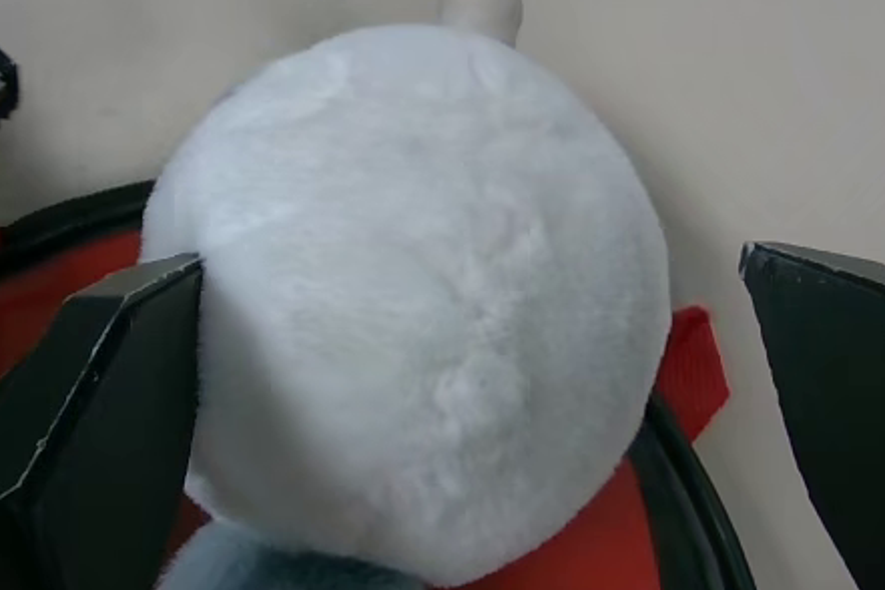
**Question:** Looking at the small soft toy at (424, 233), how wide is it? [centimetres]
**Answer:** 6.5 centimeters

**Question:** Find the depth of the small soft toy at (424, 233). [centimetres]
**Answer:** 8.8 centimeters

